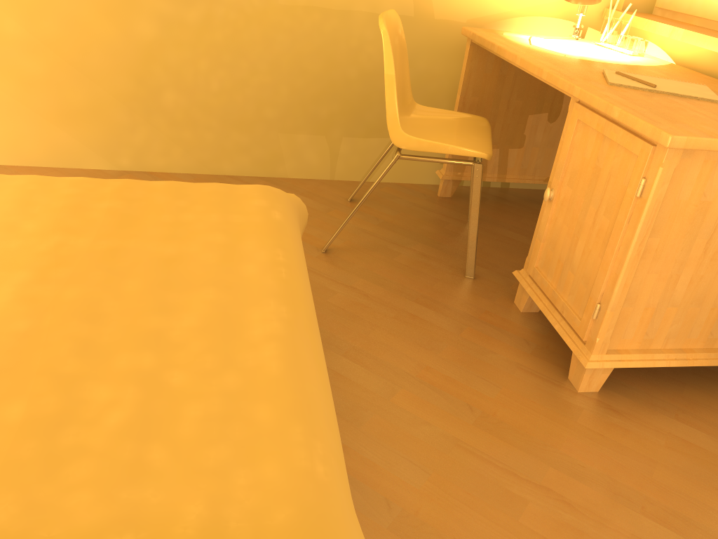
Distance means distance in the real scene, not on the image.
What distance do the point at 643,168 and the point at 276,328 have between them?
928mm

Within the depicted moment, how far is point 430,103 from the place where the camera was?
2739 millimetres

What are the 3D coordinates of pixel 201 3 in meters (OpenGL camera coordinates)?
(-0.60, 1.02, -2.38)

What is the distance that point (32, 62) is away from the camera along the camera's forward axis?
2.38 m

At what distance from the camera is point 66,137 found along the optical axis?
2.54m

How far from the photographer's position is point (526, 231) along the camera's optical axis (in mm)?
2579

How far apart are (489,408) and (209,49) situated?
178 cm

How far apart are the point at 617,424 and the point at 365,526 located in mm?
744

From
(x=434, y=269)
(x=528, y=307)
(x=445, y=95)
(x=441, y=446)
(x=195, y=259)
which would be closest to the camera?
(x=195, y=259)

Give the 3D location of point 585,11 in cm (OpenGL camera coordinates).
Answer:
(97, 110, -266)

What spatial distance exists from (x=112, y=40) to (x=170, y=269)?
1.62 meters

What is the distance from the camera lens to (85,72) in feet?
7.98

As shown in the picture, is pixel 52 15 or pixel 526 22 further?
pixel 526 22

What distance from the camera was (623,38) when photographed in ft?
7.77

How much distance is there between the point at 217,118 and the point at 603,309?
176 centimetres

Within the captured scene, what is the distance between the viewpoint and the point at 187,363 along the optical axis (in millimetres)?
937

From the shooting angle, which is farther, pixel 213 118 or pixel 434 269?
pixel 213 118

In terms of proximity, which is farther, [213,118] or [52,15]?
[213,118]

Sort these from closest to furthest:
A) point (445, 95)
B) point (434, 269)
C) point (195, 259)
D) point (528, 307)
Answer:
point (195, 259), point (528, 307), point (434, 269), point (445, 95)

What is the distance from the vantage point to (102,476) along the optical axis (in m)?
0.74

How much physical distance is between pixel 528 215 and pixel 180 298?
199 centimetres

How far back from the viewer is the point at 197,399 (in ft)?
2.85

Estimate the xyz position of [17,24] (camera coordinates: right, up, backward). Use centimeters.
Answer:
(-127, 91, -231)
